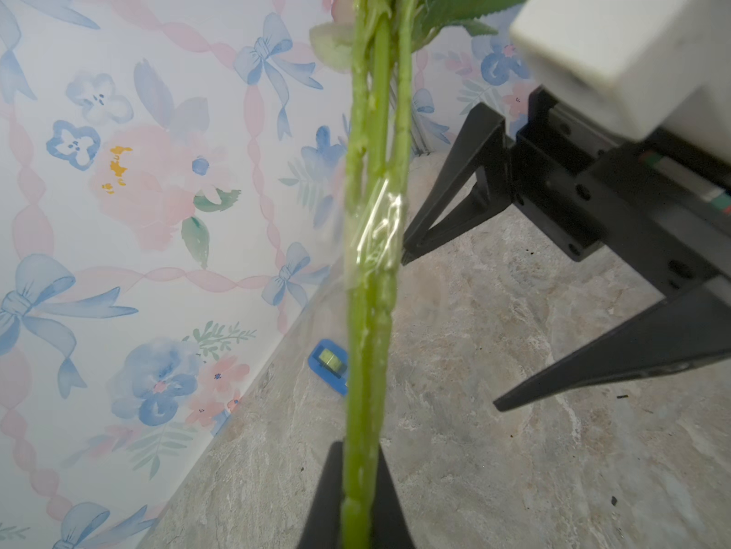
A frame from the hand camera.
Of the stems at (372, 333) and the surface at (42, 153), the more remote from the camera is the surface at (42, 153).
